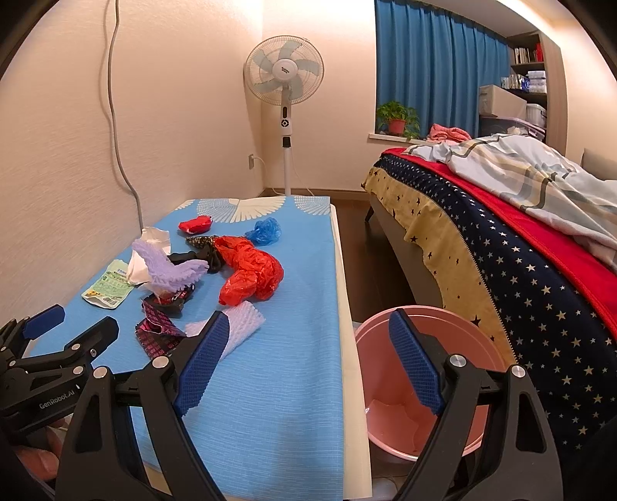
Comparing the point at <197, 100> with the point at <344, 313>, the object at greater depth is the point at <197, 100>.
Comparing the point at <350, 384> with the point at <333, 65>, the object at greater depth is the point at <333, 65>.
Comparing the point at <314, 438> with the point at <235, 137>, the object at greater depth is the point at <235, 137>.
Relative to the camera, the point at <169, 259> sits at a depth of 36.4 centimetres.
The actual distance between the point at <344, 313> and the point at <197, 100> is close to 82.5 centimetres.
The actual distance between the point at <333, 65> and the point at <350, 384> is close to 170.6 centimetres.
